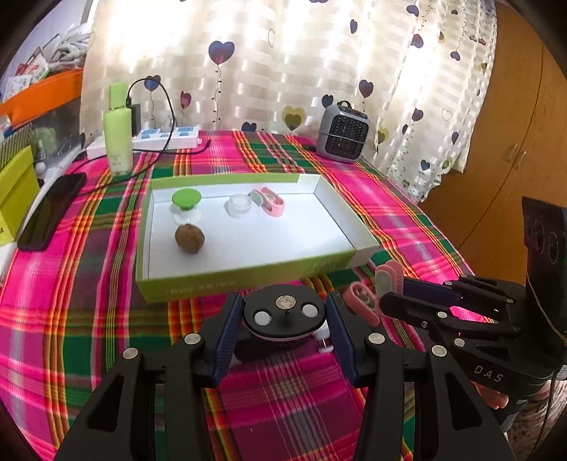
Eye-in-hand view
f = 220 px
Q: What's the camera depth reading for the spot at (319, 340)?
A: Around 16.7 centimeters.
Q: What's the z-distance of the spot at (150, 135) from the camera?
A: Around 34.4 centimeters.
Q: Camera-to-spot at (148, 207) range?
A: Around 20.5 centimeters.
